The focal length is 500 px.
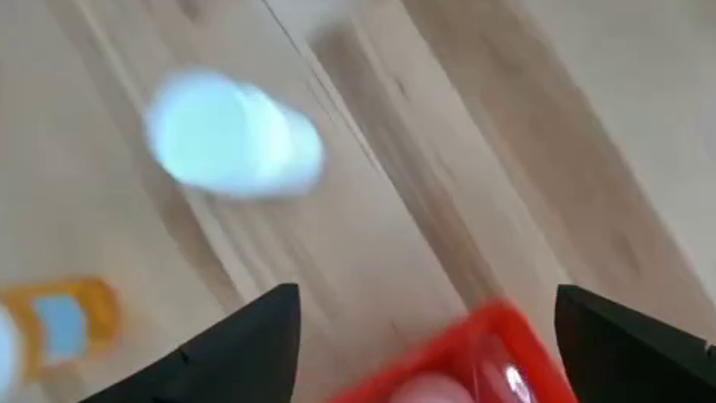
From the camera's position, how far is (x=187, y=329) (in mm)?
243

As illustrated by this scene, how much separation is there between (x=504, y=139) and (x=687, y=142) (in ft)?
0.239

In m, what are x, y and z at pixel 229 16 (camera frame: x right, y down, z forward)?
(-0.059, -0.087, 0.241)

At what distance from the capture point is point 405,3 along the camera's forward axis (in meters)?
0.223

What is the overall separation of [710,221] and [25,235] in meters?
0.319

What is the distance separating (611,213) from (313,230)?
0.422 feet

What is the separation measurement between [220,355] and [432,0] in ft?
0.628

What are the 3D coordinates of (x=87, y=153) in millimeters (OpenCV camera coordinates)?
(-133, -23, 256)

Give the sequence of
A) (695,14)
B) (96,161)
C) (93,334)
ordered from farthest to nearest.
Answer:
(96,161) > (93,334) > (695,14)

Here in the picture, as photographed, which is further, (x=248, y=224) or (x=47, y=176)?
(x=47, y=176)

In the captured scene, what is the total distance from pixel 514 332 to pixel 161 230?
17.0cm

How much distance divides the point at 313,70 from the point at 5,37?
165mm

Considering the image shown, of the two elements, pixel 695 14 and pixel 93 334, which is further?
pixel 93 334

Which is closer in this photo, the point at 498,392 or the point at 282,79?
the point at 498,392

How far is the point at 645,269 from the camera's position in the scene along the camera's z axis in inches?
7.86

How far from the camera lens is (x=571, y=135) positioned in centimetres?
20.7

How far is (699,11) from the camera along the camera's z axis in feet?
0.645

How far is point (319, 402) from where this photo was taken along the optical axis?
0.748ft

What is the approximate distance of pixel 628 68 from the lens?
7.96 inches

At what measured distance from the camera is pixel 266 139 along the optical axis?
170 millimetres

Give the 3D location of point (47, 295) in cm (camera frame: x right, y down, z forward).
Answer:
(-13.1, 4.0, 21.7)

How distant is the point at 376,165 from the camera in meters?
0.224

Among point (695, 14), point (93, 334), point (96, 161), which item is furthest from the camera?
point (96, 161)
